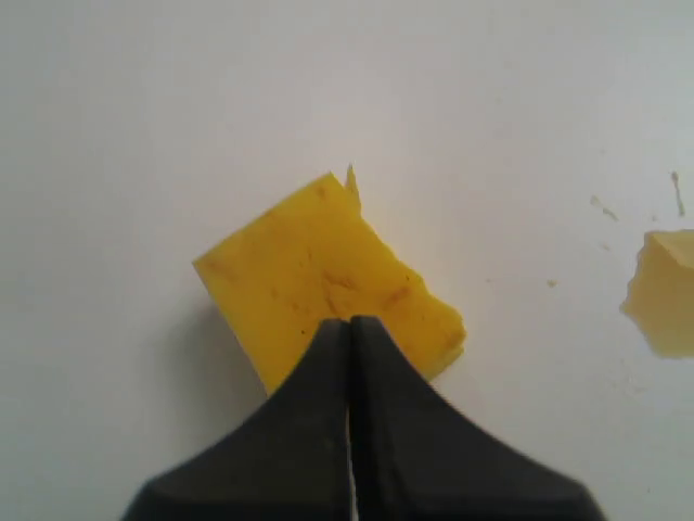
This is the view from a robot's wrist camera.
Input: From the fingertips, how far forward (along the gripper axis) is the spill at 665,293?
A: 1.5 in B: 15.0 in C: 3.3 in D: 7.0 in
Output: D
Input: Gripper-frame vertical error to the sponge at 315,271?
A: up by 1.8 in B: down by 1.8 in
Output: B
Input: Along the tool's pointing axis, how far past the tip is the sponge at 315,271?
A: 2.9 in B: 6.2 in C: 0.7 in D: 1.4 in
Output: B
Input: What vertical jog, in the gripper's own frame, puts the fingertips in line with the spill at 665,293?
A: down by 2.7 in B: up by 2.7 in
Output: A
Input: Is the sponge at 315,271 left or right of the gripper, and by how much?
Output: Left by 0.7 in
